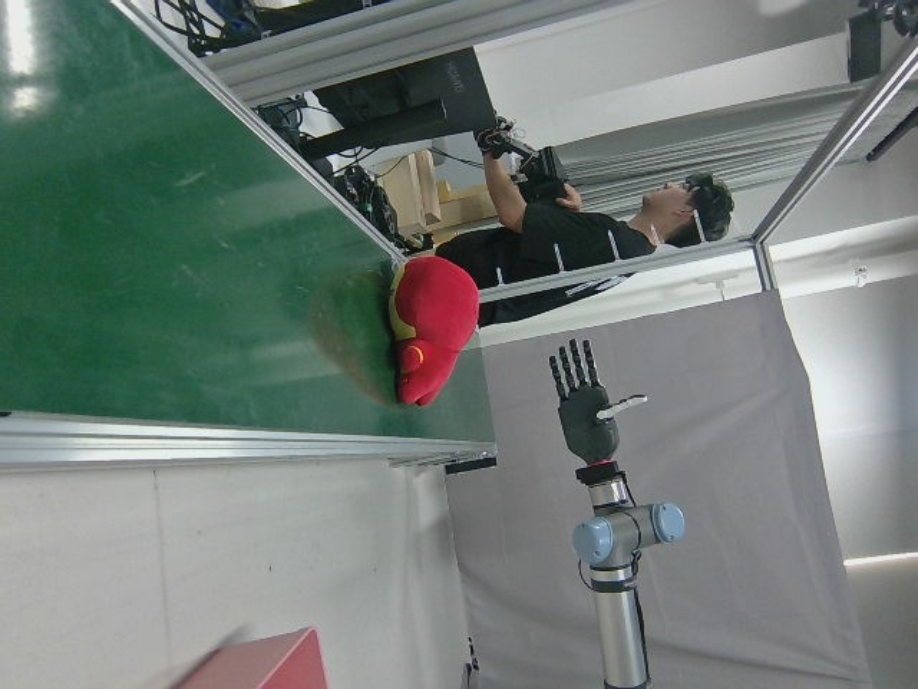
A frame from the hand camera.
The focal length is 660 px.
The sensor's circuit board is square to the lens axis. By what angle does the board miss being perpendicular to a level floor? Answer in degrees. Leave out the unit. 10
